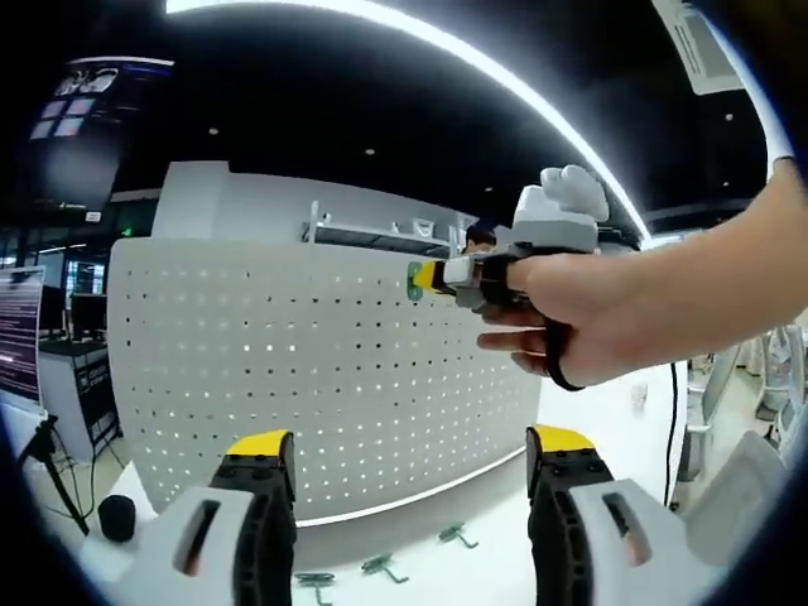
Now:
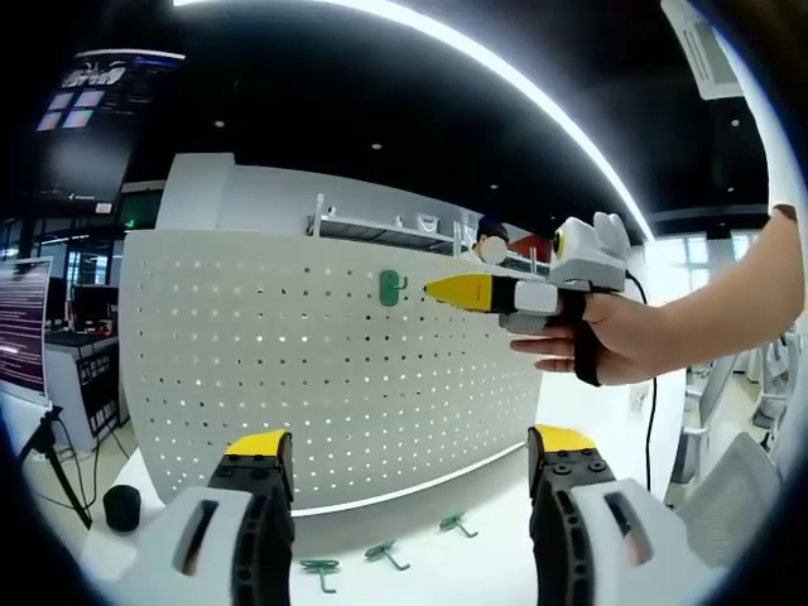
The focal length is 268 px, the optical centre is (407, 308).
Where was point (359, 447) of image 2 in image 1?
[353, 458]
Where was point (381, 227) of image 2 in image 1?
[377, 233]
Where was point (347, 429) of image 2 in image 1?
[340, 440]
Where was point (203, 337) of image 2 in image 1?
[193, 347]
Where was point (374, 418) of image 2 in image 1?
[368, 428]
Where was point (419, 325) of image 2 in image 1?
[412, 330]
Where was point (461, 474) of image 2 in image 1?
[460, 482]
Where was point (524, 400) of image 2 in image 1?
[524, 407]
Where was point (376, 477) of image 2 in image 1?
[372, 488]
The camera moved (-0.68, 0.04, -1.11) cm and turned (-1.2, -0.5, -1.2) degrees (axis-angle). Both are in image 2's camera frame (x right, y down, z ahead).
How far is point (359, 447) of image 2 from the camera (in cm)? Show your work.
Match in image 1: (353, 458)
Lens distortion: too large to triangulate
Depth ≈ 31.6 cm
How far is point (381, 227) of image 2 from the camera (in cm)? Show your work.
Match in image 1: (377, 233)
Lens distortion: small
Without the rotation = (377, 233) rotated by (1.2, 0.5, 1.2) degrees = (381, 226)
Shift in y = 226 − 227 = -1 px, too small to triangulate
Depth ≈ 247.4 cm
